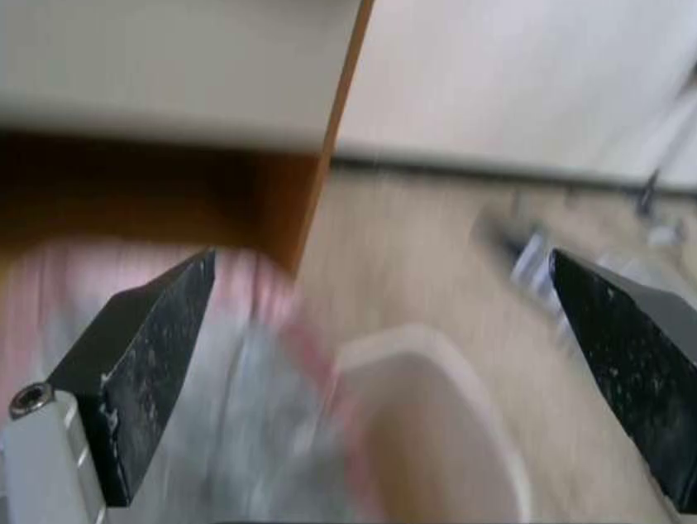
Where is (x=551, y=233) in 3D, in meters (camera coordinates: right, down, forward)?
(0.544, -0.057, 1.083)

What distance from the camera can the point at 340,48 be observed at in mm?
390

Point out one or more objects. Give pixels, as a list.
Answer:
- blurred bag [236, 425]

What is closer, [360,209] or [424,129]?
[360,209]

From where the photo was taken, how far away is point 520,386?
0.73 m

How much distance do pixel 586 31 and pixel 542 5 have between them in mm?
185

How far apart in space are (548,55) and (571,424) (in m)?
0.68

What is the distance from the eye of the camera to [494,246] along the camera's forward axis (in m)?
0.95

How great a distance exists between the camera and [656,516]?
2.225ft

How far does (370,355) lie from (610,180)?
1474 mm

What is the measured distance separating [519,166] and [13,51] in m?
1.24

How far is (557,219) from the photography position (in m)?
1.14

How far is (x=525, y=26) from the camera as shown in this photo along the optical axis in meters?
0.94

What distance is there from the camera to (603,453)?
714 millimetres

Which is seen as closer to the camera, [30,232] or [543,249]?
[30,232]

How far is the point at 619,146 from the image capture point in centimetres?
139.2

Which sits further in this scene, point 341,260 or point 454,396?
point 341,260

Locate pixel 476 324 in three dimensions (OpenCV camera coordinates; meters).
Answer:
(0.245, 0.089, 0.778)
